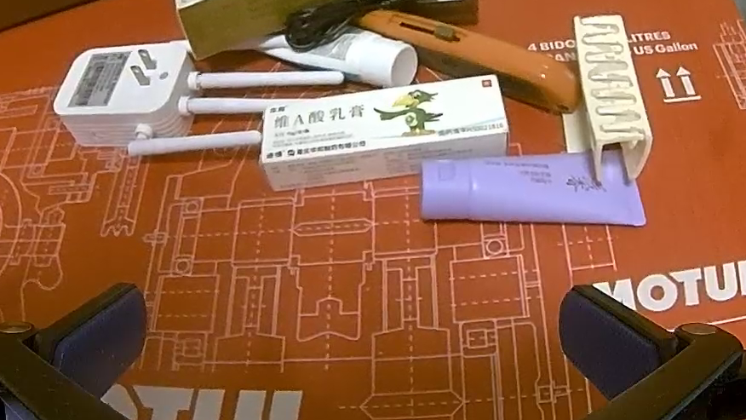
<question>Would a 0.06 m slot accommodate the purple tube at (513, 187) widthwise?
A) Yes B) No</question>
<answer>A</answer>
